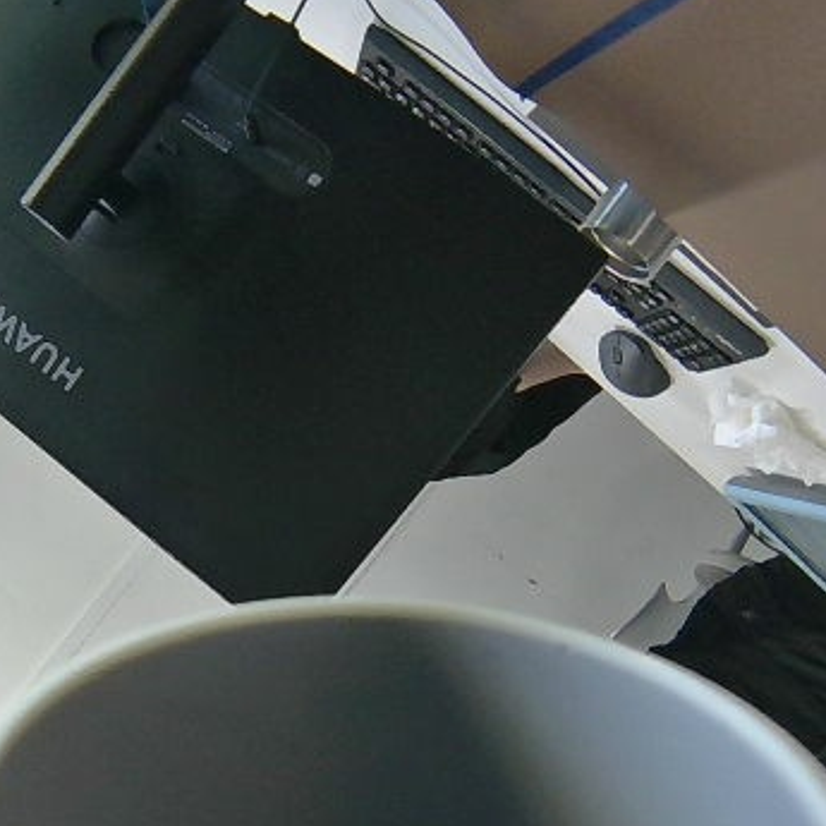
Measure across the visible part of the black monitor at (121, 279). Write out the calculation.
Real size ≈ 31.3 cm
Edges: (7, 421), (309, 49)
Size in the image = sqrt((309 - 7)^2 + (421 - 49)^2) = 479 px
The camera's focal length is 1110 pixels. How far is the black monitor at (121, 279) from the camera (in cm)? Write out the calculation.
Distance = focal length * real size / size in the image = 1110 * 31.3 / 479 = 72.5 cm
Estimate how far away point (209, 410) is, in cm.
69.8
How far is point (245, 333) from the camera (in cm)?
70.1
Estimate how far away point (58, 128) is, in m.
0.746
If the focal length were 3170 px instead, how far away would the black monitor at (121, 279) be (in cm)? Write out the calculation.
Distance = focal length * real size / size in the image = 3170 * 31.3 / 479 = 207.1 cm
